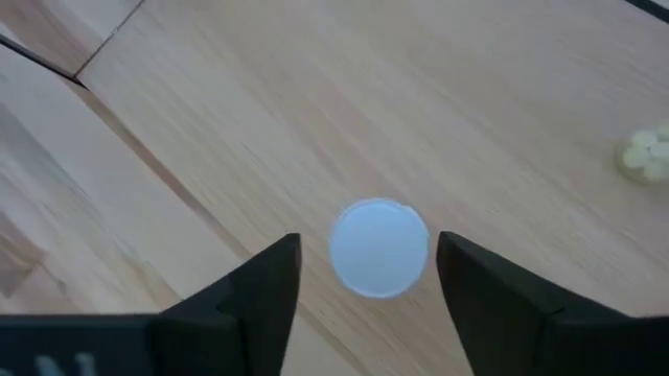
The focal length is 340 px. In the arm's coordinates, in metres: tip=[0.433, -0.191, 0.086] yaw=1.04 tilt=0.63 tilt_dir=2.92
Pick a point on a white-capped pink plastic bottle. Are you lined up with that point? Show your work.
White-capped pink plastic bottle: at (378, 248)
Spot straight below the gripper: (371, 247)
Gap right in the picture ≈ 0.004 m
Gap up in the picture ≈ -0.001 m
Picture right, in the arm's axes = (cos(yaw), sin(yaw)) = (cos(1.04), sin(1.04)) = (0.506, 0.862)
Picture up, in the arm's axes = (-sin(yaw), cos(yaw)) = (-0.862, 0.506)
Move = gap right × picture right + gap up × picture up = 0.004 × (0.506, 0.862) + (-0.001) × (-0.862, 0.506) = (0.003, 0.003) m
Goal = tip + move = (0.433, -0.191) + (0.003, 0.003) = (0.436, -0.188) m
Length of the move = √(0.003² + 0.003²) = 0.004 m
Lined up (within 0.02 m)? 0.004 < 0.02, so yes
